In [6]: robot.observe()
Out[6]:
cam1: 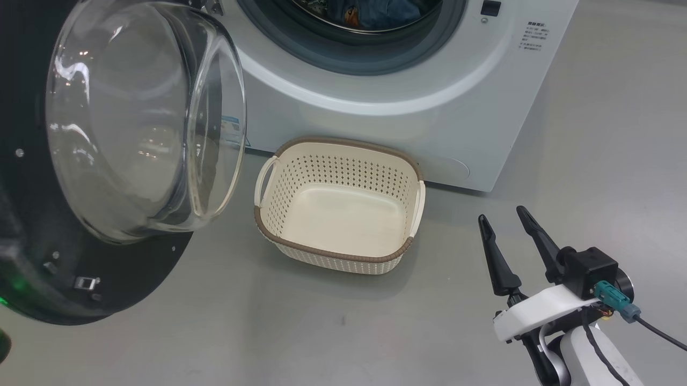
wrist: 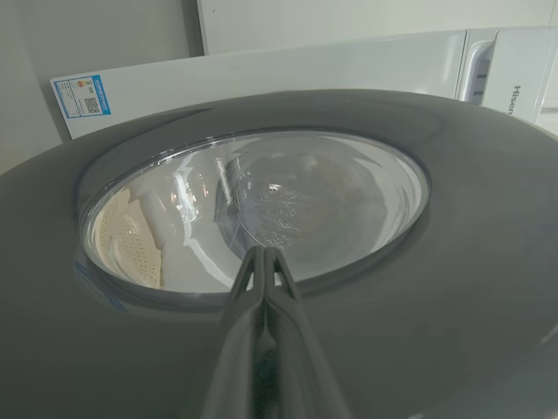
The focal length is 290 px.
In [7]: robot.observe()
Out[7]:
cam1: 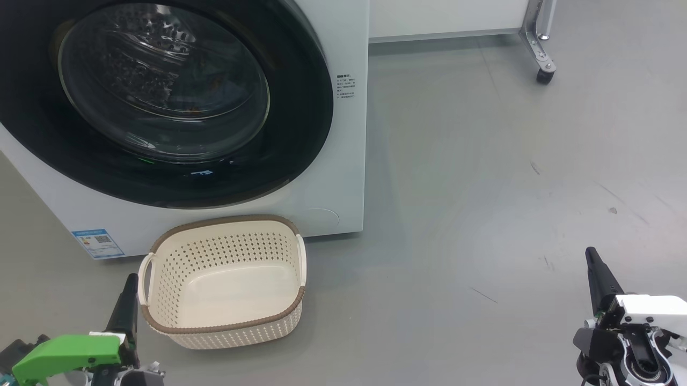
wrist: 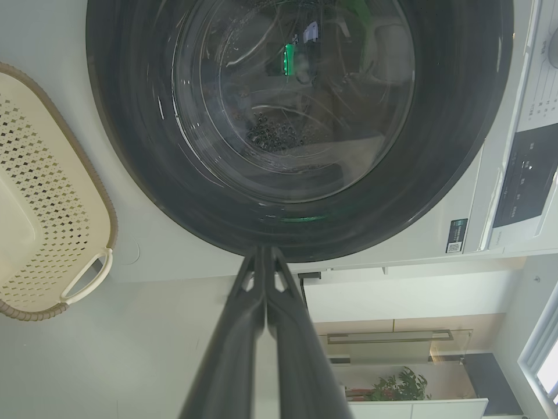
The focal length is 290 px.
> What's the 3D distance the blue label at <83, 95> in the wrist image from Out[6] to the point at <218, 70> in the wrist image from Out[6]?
22.1 cm
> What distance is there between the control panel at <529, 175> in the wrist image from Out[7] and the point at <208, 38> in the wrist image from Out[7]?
47.6 cm
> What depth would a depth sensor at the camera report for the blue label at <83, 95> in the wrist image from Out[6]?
42.4 cm
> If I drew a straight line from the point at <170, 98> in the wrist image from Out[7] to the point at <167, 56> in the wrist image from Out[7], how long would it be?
4.4 cm
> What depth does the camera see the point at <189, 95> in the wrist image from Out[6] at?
40.7 cm
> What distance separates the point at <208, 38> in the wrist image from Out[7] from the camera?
32.3 cm
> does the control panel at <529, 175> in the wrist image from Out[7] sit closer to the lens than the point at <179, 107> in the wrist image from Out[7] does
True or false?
False
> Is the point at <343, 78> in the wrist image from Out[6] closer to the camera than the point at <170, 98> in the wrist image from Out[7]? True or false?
False
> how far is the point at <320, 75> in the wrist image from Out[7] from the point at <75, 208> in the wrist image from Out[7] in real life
37.5 cm
